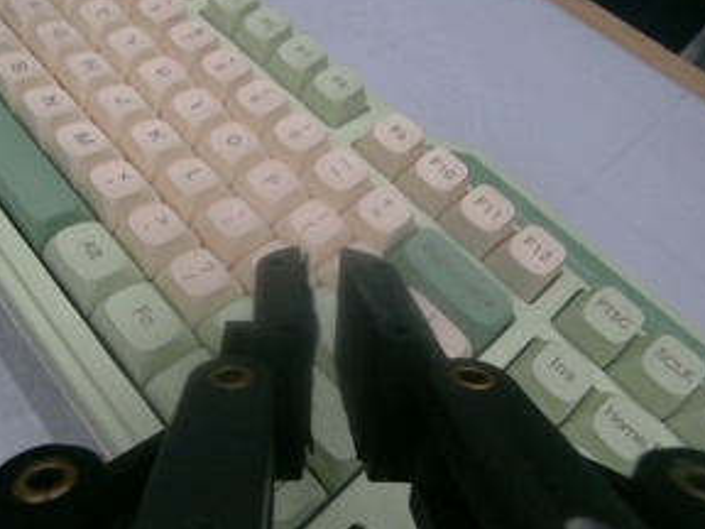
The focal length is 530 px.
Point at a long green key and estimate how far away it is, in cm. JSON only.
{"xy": [451, 285], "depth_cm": 14.7}
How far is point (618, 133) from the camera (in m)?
0.277
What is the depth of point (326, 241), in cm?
15.1
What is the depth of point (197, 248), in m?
0.144
